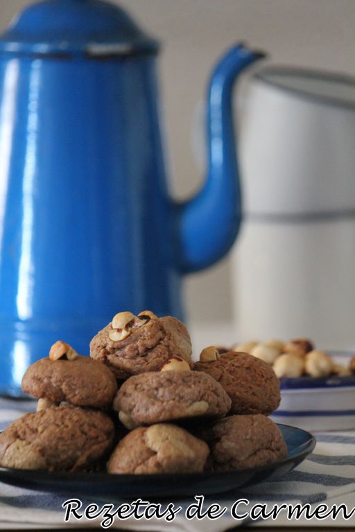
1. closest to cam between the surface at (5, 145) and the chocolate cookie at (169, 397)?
chocolate cookie at (169, 397)
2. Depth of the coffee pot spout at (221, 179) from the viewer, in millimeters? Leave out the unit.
816
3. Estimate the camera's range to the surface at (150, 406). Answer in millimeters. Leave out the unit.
490
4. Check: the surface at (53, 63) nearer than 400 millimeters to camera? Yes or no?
no
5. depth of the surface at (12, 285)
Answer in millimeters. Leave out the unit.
763
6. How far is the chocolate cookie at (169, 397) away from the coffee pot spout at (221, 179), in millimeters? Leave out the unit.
343
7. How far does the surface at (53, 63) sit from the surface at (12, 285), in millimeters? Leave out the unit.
131
